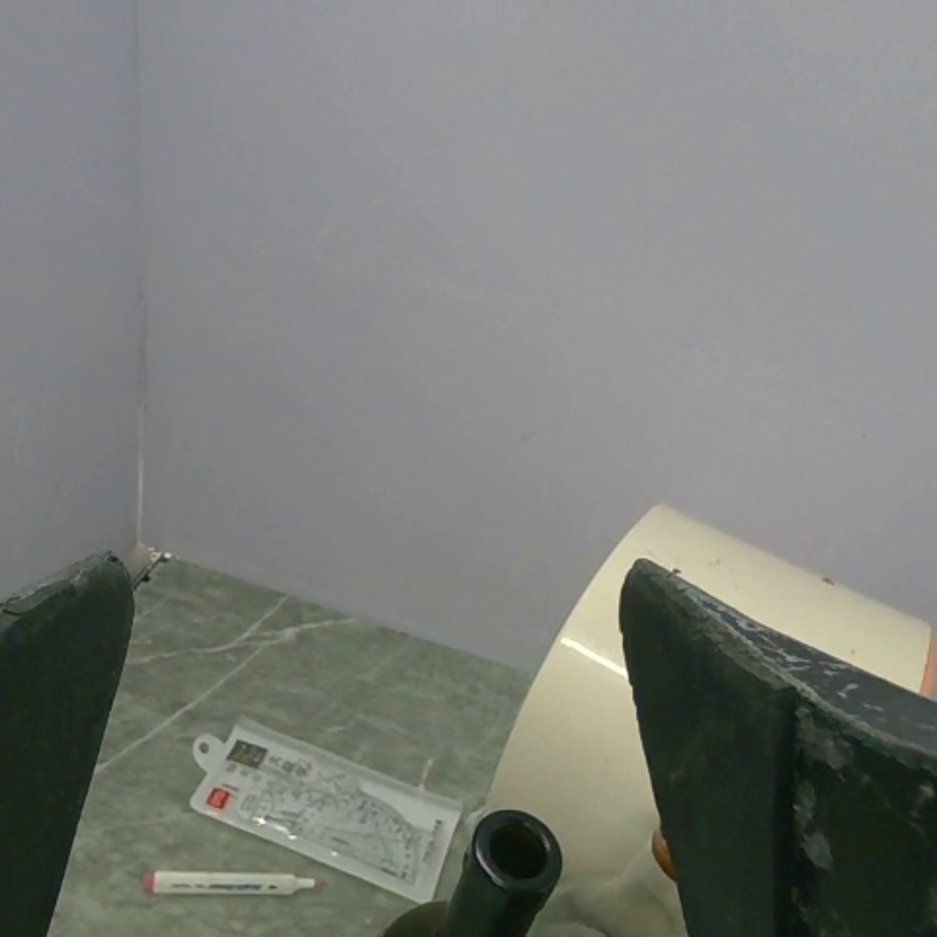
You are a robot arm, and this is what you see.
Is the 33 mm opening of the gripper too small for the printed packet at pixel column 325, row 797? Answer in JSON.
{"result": true}
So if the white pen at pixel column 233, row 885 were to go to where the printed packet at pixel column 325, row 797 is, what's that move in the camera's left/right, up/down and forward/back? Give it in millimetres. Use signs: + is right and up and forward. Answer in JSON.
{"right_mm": 52, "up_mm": 32, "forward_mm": 62}
